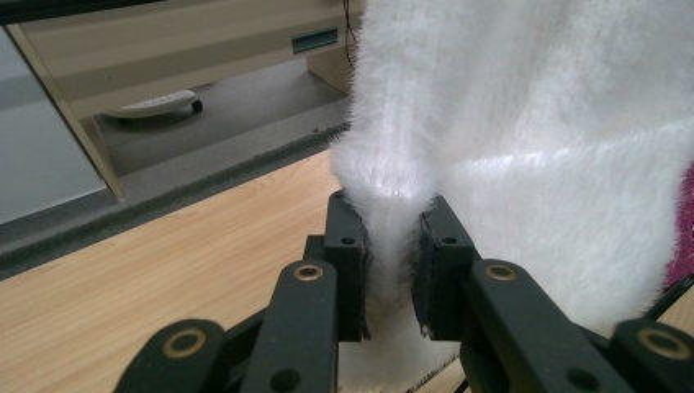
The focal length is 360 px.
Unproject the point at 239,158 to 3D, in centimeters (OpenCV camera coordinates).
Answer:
(-44.2, -16.0, 146.0)

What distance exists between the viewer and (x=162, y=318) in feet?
0.99

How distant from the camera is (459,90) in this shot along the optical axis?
94 millimetres

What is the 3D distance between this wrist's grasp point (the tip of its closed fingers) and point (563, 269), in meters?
0.11

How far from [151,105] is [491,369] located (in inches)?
71.39

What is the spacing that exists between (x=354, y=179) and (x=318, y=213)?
30.6 cm

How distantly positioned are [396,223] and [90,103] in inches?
52.07

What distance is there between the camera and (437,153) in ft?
0.33

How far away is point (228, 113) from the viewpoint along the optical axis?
5.649ft

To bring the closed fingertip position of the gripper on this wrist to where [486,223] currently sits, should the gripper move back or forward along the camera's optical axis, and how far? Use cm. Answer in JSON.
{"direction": "forward", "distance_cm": 2.6}

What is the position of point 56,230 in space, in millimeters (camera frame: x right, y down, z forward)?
(-975, 111, 1180)

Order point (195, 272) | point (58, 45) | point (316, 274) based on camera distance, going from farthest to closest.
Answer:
point (58, 45) > point (195, 272) > point (316, 274)

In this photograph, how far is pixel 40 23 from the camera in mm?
935

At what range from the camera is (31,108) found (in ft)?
3.26

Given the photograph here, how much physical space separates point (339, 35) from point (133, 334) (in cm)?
147.3

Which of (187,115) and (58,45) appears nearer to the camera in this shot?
(58,45)

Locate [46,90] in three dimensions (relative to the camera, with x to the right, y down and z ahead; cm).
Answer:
(-85.5, -30.1, 100.1)

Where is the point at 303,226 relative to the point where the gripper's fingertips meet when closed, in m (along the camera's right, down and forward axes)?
(-0.057, 0.025, 0.268)

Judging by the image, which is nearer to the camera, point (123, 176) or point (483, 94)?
point (483, 94)

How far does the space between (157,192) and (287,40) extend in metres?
0.76

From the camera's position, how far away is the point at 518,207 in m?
0.14

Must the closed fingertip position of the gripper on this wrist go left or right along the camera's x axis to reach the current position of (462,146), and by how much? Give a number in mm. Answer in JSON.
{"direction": "right", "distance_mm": 26}

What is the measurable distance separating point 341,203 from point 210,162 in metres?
1.46

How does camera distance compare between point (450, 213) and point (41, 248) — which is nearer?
point (450, 213)

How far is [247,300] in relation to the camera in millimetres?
315

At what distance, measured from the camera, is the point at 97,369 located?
0.893ft

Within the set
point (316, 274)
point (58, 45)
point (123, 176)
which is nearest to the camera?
point (316, 274)
